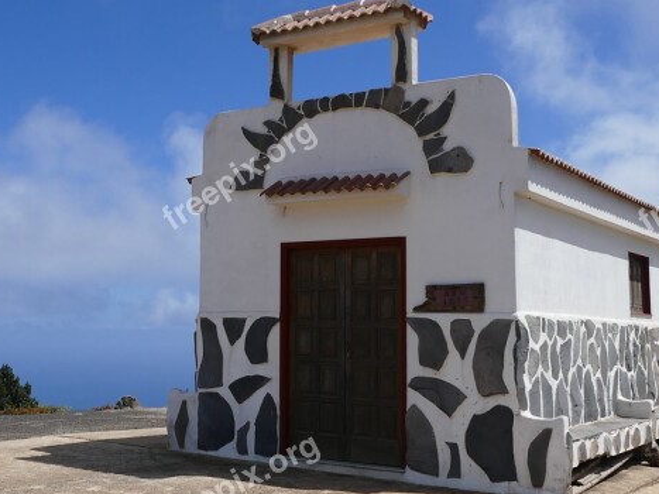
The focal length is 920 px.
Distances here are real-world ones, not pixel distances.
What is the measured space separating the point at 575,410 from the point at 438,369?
6.14 ft

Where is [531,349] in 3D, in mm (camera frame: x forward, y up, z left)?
(9058, -990, -1952)

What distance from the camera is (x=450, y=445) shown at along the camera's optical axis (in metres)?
9.06

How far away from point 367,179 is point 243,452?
11.2 feet

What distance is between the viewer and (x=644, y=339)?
41.9 feet

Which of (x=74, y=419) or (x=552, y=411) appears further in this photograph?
(x=74, y=419)

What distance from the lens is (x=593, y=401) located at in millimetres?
10625

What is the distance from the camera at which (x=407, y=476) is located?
9225 millimetres

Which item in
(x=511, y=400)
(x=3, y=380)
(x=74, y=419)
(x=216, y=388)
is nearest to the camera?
(x=511, y=400)

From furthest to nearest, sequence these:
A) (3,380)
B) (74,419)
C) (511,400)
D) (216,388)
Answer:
1. (3,380)
2. (74,419)
3. (216,388)
4. (511,400)

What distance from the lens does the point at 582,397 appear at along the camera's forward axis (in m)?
10.3

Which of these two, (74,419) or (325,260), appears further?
(74,419)

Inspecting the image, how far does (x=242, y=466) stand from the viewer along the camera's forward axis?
9881mm

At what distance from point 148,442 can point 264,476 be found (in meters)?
2.90

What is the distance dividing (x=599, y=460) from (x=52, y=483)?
537 centimetres

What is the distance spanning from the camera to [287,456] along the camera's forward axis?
1004cm

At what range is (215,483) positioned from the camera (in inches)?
345

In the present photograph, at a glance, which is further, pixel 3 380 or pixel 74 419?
pixel 3 380

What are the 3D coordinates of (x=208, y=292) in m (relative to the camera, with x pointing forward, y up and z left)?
(10.73, -0.54, 1.43)

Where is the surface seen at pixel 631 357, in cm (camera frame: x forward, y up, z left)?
(1211, -142, -388)

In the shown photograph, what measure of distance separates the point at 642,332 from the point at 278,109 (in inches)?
237

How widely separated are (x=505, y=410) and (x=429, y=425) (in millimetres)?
791

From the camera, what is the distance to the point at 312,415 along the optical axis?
32.7 ft
